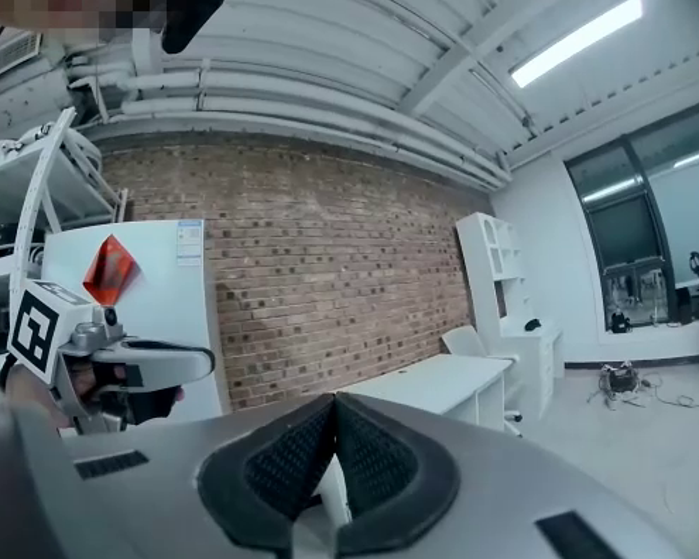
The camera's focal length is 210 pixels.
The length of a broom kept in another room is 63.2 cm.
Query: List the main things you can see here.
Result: Brick wall, white desk, chair, shelving, window, ceiling pipes, ceiling light, gripper, black-and-white marker
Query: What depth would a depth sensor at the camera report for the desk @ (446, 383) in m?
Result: 1.05
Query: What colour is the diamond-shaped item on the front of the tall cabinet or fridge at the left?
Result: It is a red-orange colour.
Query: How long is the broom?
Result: The broom is 63.2 cm long.
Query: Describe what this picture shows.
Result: A wide-angle view from a gripper shows a room with a brick wall, white furniture, exposed ceiling pipes and a second hand-held device with a black-and-white marker on the left.
